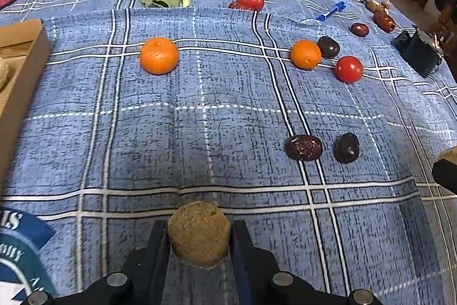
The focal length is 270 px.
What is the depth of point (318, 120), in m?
0.21
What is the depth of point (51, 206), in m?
0.15
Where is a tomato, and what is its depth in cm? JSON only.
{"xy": [349, 69], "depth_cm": 22.8}
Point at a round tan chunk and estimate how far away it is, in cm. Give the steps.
Position in the image: (197, 229)
Opposite edges: (190, 264), (206, 203)
Apparent size = √((206 − 190)² + (264 − 203)²) = 63 px
Real size ≈ 2.7 cm
Depth = focal length × real size ÷ apparent size = 270 × 2.7 ÷ 63 = 11.6 cm
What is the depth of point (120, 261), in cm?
14.1
